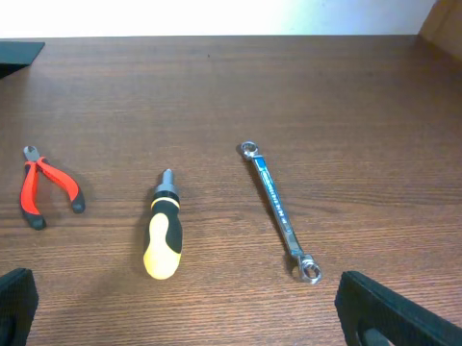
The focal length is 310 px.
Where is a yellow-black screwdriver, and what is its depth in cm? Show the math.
Location: (165, 235)
Edges: (149, 222), (181, 227)
Apparent size = sqrt((181 - 149)^2 + (227 - 222)^2) = 32 px
Actual size ≈ 2.5 cm
Depth = focal length * actual size / apparent size = 310 * 2.5 / 32 = 24.2 cm
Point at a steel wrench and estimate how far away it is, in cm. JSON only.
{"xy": [279, 211], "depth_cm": 28.3}
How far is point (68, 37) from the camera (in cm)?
54.9
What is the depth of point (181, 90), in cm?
43.6
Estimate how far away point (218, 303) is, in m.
0.229
